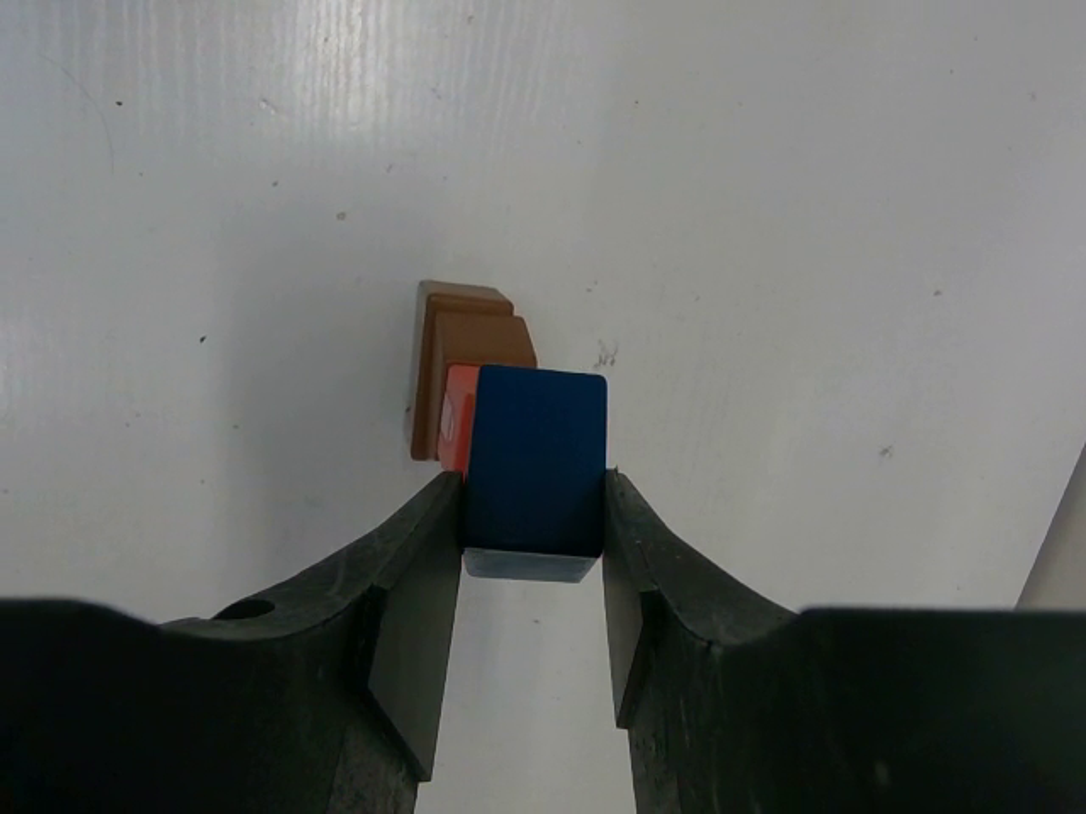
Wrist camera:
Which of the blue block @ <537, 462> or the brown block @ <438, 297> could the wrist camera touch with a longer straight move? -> the brown block
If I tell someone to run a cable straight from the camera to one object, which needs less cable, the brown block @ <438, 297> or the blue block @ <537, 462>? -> the blue block
